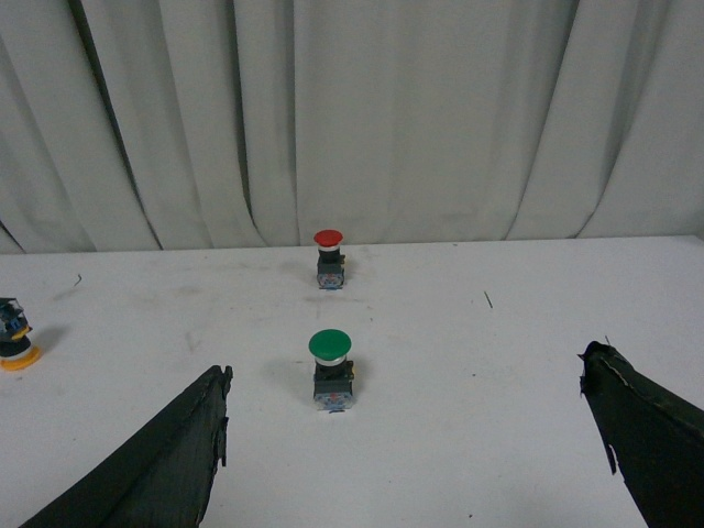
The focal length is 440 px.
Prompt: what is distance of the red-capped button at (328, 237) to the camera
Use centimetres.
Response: around 57.4 cm

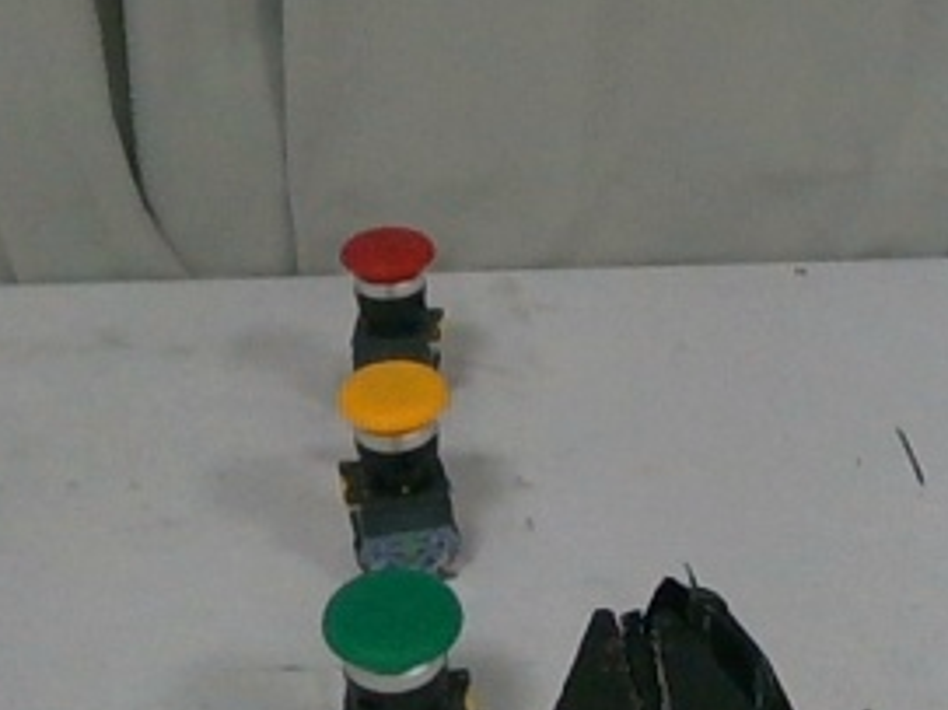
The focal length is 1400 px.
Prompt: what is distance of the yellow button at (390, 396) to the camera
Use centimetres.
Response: around 46.8 cm

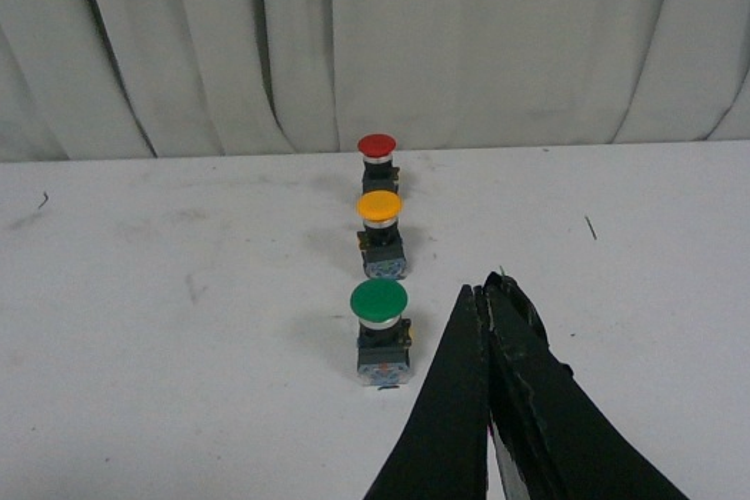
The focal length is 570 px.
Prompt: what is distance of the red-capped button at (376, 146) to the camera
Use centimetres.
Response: around 55.6 cm

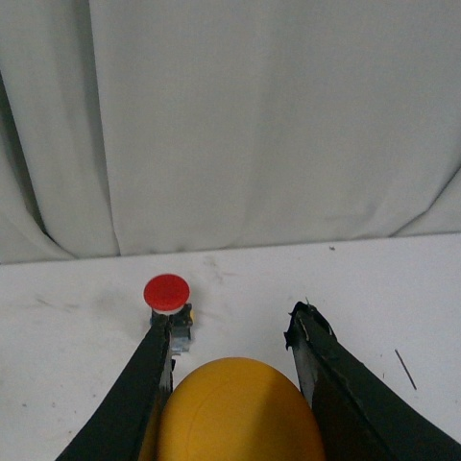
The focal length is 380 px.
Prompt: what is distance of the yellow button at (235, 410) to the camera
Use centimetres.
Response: around 7.7 cm

